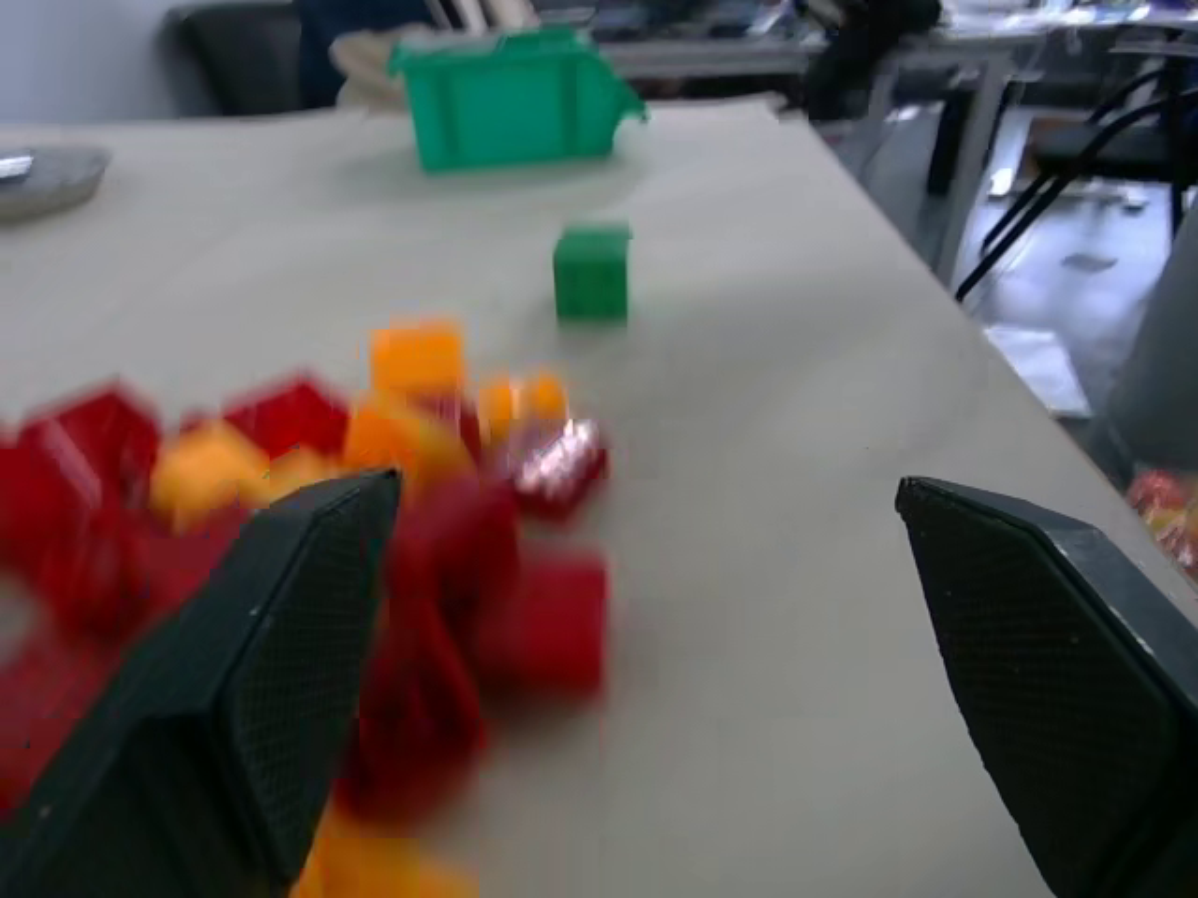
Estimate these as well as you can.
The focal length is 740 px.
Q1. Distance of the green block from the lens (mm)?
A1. ~323 mm

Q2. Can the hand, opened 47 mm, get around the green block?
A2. Yes

